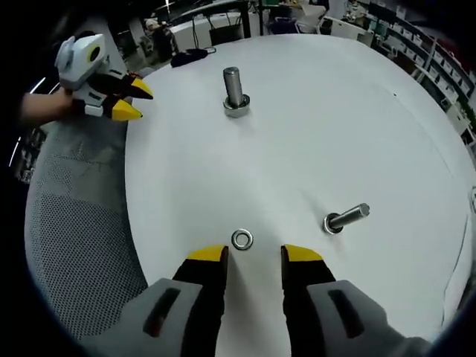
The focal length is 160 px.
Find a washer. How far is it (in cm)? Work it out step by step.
Position in the image: (242, 239)
Endpoints: (231, 239), (253, 239)
Span in pixels = 253 - 231 = 22 px
Actual span ≈ 2.0 cm
Distance = focal length * actual span / span in pixels = 160 * 2.0 / 22 = 14.5 cm
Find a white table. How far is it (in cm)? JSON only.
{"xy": [312, 126], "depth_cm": 18.8}
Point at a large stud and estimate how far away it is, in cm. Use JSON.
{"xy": [235, 91], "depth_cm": 17.0}
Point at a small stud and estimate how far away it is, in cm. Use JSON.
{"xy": [346, 219], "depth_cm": 9.6}
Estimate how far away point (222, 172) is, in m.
0.169
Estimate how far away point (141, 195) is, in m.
0.167
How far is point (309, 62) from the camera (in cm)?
28.4
